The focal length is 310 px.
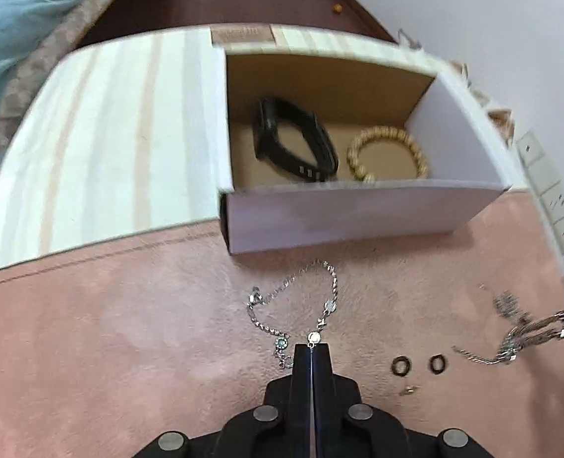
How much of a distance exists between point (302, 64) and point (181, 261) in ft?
0.52

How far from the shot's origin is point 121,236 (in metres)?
0.18

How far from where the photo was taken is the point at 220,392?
0.15 m

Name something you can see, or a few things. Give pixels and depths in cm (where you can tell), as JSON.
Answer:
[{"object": "silver chain bracelet", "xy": [301, 303]}, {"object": "black watch", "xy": [294, 139], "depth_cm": 23.6}, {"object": "beaded bracelet", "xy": [387, 154]}, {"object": "open white box", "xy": [355, 221], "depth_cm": 17.3}]

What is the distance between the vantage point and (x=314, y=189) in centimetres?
13.4

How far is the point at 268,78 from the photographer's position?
20.4cm

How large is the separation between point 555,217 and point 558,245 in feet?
0.25

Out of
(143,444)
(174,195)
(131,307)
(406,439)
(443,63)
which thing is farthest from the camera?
(443,63)

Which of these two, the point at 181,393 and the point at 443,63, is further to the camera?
the point at 443,63

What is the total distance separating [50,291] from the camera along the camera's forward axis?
15.9 centimetres

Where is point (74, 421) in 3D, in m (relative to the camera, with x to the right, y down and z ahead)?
(-0.131, 0.108, 0.124)

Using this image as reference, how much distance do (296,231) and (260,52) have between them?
0.413 feet

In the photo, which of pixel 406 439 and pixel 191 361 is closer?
pixel 406 439

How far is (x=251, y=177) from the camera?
0.21 metres

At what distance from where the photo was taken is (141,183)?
0.20 metres

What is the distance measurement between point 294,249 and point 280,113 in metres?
0.11

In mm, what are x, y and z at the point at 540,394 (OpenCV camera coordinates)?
(227, 137, 164)

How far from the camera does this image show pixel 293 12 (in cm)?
129.6
